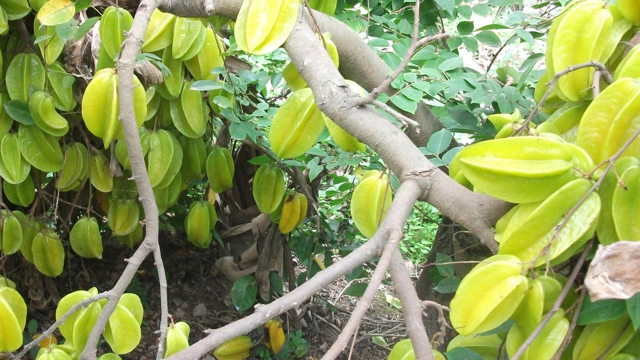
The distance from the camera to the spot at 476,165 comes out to 61.2 centimetres.
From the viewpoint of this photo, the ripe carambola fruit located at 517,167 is 58.9 centimetres away.
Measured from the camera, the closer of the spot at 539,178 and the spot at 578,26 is the spot at 539,178.
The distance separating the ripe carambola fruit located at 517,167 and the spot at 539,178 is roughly 2.0 centimetres.
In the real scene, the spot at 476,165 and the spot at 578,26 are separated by 22.2 centimetres, point to point.
